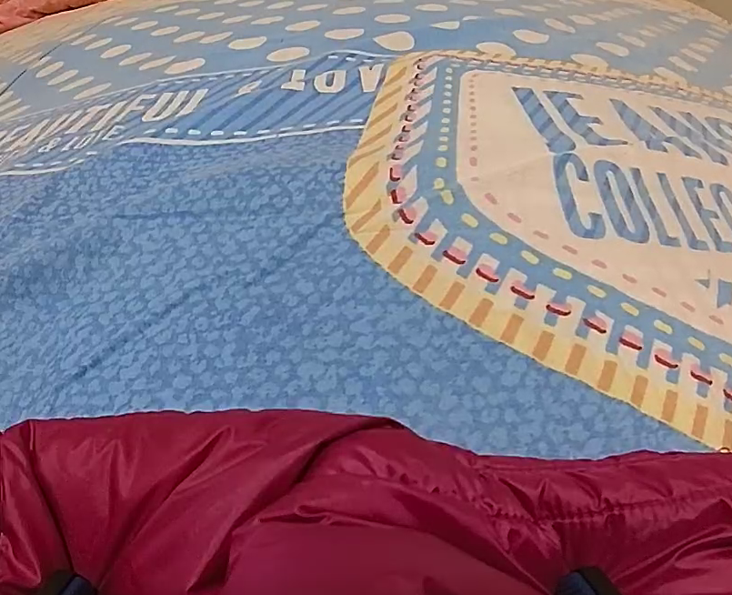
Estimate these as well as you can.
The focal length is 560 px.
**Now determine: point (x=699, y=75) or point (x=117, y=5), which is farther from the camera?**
point (x=117, y=5)

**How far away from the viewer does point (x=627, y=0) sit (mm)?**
669 millimeters

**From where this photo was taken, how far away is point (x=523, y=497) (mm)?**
100 millimeters

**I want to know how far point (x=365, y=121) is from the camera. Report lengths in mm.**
269 millimeters

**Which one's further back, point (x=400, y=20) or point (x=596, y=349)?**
point (x=400, y=20)

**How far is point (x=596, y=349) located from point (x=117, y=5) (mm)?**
877 millimeters

